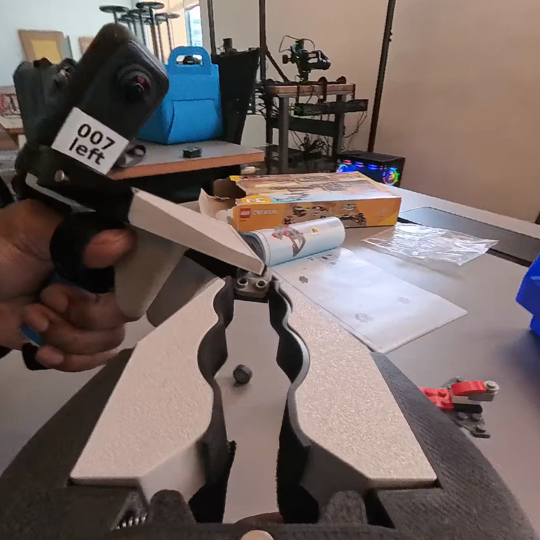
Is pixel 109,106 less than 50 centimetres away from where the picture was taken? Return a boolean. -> true
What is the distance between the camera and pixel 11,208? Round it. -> 18 centimetres
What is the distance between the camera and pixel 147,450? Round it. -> 6 centimetres
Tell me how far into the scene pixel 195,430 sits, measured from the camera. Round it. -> 7 centimetres
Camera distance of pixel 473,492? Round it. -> 6 centimetres
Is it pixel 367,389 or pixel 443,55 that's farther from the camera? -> pixel 443,55
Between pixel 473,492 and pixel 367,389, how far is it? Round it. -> 3 centimetres
